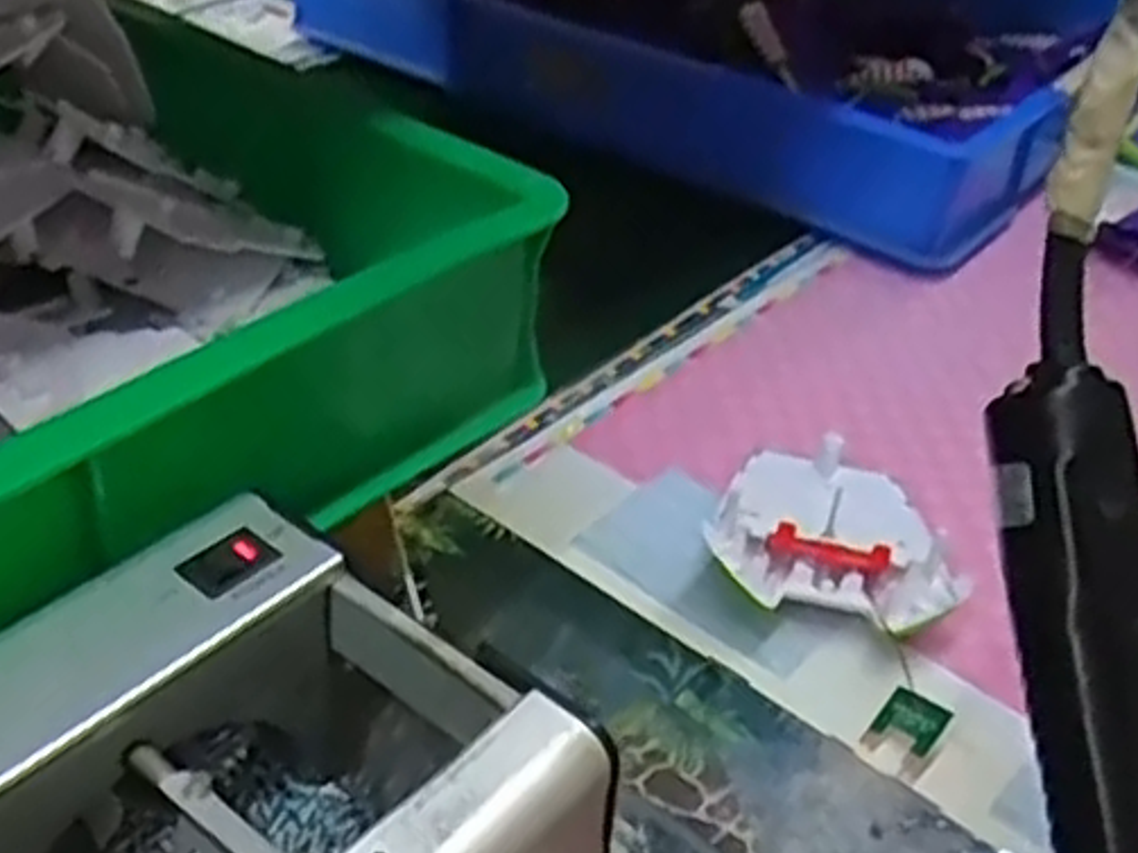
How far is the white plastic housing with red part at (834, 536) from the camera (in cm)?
53.4
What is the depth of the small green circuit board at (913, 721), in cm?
46.1
